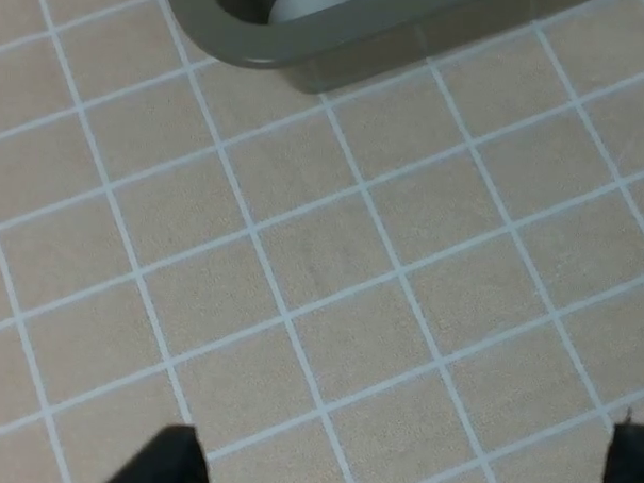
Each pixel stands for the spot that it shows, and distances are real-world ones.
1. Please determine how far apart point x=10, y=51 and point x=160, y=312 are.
13.6cm.
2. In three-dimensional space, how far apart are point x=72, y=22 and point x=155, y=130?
6.5cm.
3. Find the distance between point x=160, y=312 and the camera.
37.4cm.
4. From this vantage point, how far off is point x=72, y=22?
42.2cm.
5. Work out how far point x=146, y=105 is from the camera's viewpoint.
40.5cm.
